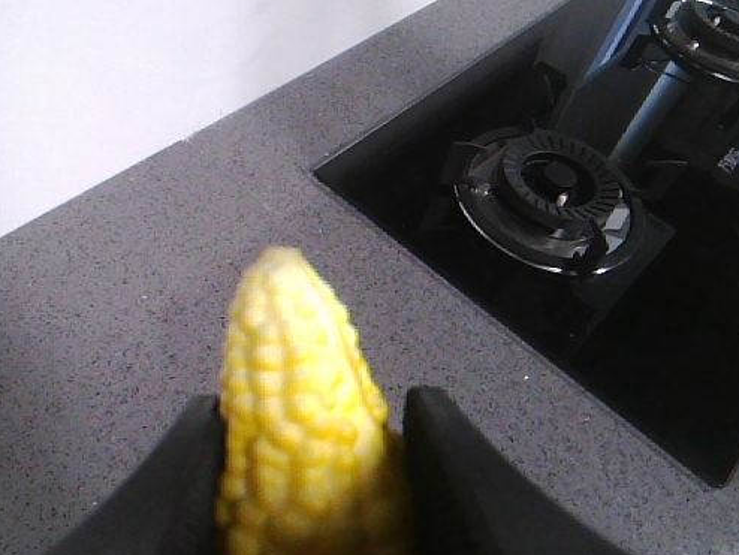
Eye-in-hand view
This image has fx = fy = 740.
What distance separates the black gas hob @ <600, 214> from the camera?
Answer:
669 millimetres
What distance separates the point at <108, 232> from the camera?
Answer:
583 millimetres
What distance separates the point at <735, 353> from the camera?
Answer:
646 millimetres
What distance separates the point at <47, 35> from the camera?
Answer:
474 millimetres
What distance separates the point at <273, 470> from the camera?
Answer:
94 millimetres
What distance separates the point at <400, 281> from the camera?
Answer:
619 millimetres
